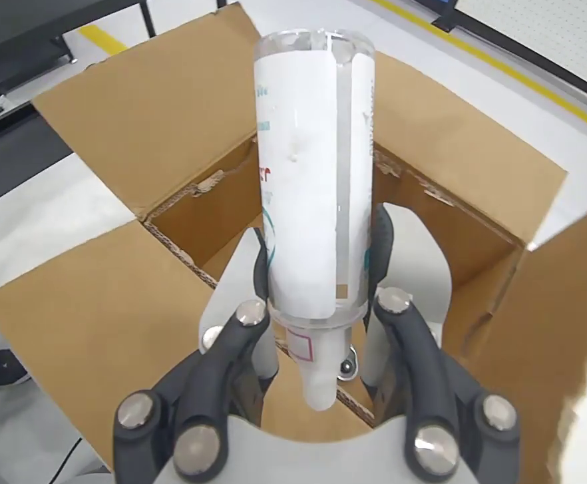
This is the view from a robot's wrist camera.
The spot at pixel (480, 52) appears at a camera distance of 72.8 inches.
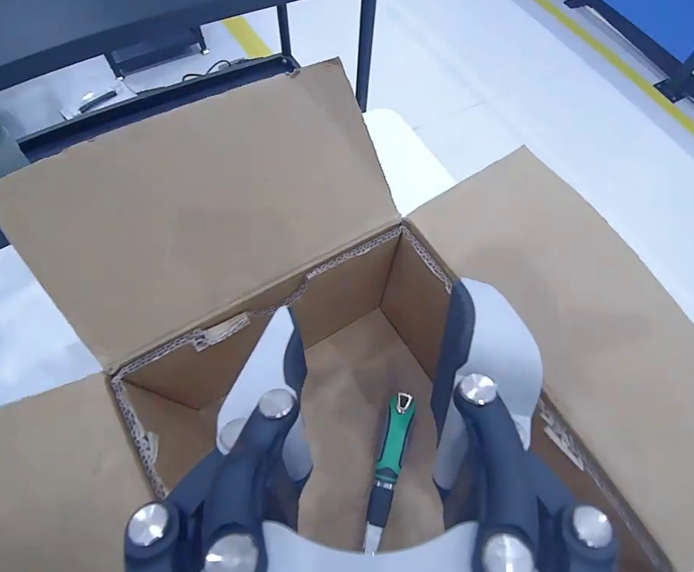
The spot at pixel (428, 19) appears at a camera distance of 70.5 inches.
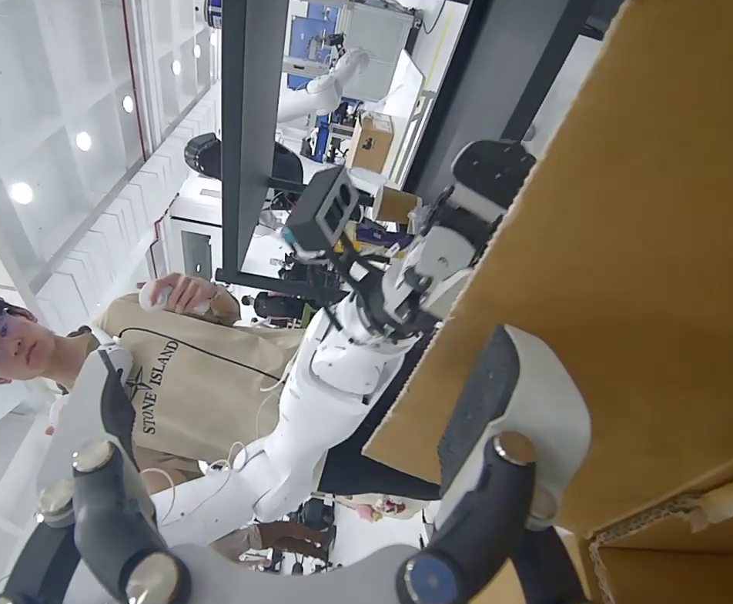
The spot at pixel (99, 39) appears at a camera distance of 139.5 inches.
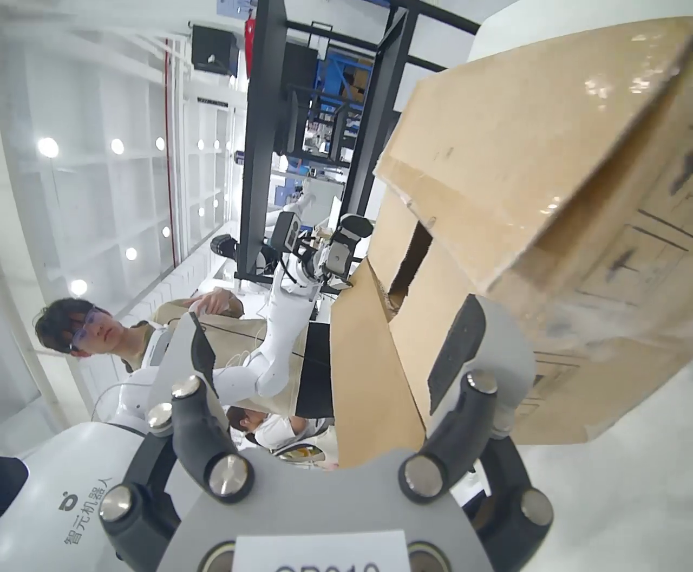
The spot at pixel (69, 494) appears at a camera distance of 11.3 inches.
